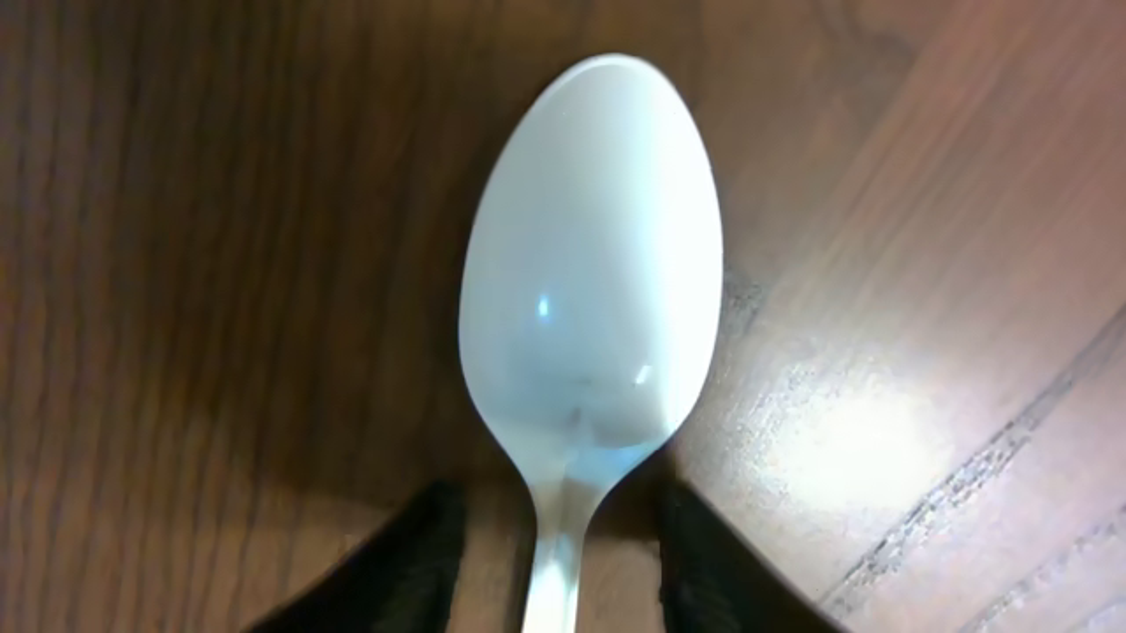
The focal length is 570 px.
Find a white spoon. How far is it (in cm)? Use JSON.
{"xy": [590, 301], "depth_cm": 7.5}
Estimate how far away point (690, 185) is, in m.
0.07
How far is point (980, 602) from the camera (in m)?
0.10
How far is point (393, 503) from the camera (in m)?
0.10
